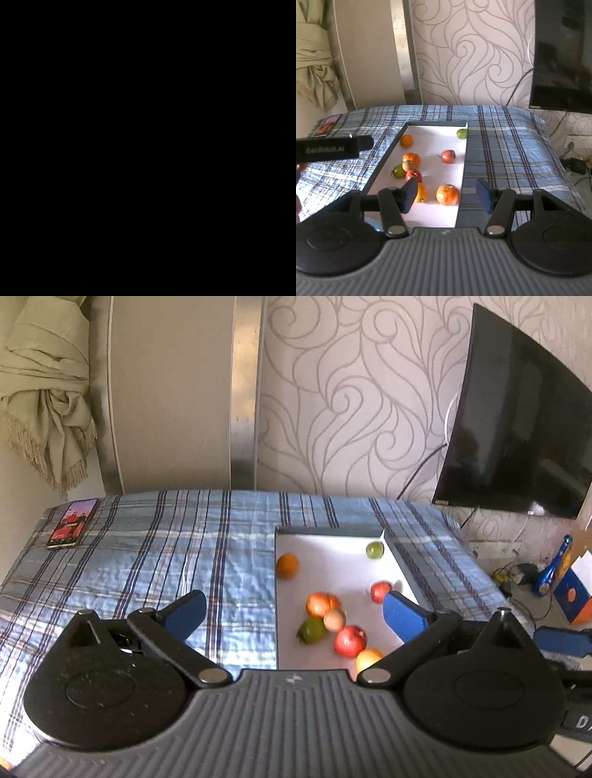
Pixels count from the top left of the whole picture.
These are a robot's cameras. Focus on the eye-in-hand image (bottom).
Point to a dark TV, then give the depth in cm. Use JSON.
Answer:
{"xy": [518, 426], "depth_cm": 52.2}

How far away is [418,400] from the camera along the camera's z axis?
57.6cm

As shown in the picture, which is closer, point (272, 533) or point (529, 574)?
point (272, 533)

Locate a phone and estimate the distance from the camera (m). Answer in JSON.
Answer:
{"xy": [72, 523], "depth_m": 0.409}

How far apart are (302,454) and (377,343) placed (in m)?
0.324

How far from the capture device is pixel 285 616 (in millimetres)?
312

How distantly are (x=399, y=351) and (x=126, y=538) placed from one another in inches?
26.79

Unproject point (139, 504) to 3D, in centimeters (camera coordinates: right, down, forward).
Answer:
(-29.7, -4.6, 46.6)

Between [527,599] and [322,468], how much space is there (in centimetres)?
104.1

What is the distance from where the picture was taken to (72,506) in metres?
0.455

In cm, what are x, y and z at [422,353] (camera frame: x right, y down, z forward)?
(30.0, -41.5, 50.8)

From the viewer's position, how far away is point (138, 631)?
76 mm

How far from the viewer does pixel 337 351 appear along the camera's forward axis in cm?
50.9

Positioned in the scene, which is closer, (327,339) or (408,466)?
(327,339)

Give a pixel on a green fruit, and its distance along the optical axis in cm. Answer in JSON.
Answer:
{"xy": [374, 550], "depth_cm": 40.7}

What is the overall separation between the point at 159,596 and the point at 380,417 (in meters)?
0.587

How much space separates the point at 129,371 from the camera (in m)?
0.437

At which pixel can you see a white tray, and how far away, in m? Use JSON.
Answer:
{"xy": [333, 556], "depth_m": 0.412}

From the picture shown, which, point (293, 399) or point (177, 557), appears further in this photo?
point (293, 399)

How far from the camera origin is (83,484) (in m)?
0.542

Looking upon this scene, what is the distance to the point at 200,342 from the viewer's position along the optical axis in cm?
43.2

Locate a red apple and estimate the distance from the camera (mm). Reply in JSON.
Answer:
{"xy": [351, 641], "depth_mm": 251}
